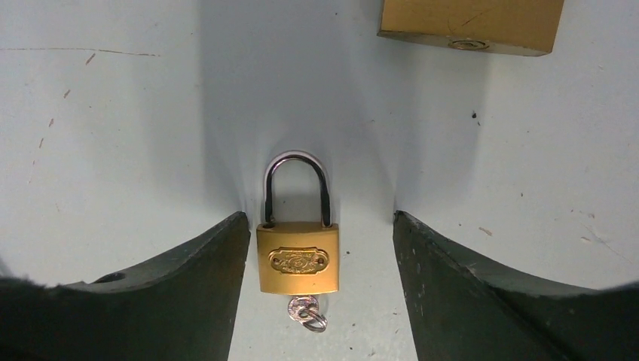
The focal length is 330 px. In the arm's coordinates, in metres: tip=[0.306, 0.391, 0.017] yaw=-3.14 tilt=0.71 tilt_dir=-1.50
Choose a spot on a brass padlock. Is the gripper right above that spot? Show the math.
Brass padlock: at (298, 244)
Going straight down, the gripper lands at: (321, 218)
Offset right in the picture ≈ -0.009 m
Offset up in the picture ≈ -0.009 m
Picture right, in the arm's axes = (cos(yaw), sin(yaw)) = (cos(-3.14), sin(-3.14)) = (-1.000, -0.002)
Picture up, in the arm's axes = (-sin(yaw), cos(yaw)) = (0.002, -1.000)
Move = offset right * picture right + offset up * picture up = -0.009 * (-1.000, -0.002) + (-0.009) * (0.002, -1.000) = (0.009, 0.009) m
Goal = tip + move = (0.306, 0.391) + (0.009, 0.009) = (0.315, 0.400) m
Distance to move = sqrt(0.009^2 + 0.009^2) = 0.013 m
Lined up (within 0.02 m)? 0.013 < 0.02, so yes
